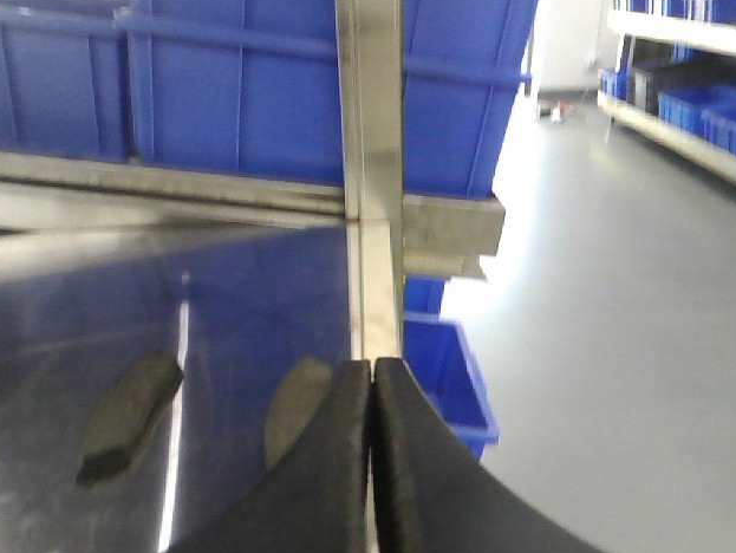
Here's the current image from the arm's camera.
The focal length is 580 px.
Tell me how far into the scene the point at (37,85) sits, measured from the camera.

70.3 centimetres

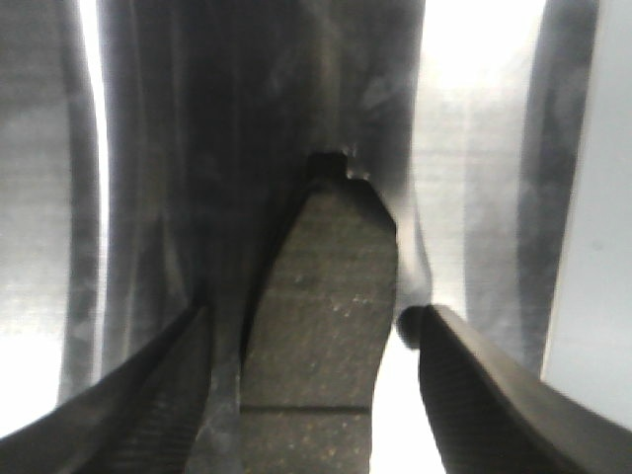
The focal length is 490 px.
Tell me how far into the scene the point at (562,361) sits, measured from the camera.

14.6 centimetres

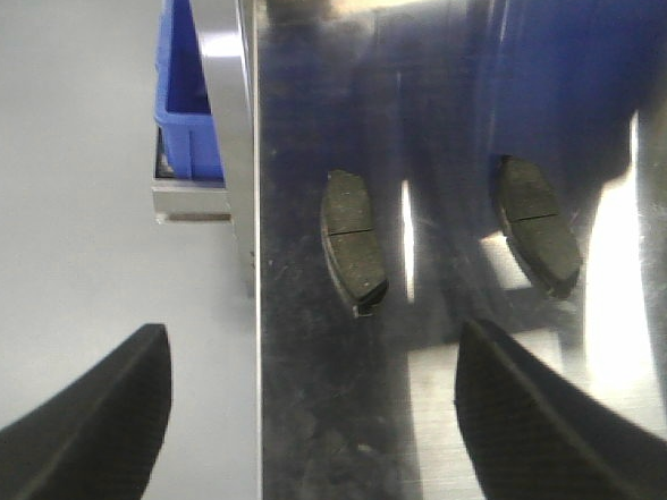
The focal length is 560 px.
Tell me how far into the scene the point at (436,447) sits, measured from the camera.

32.1 centimetres

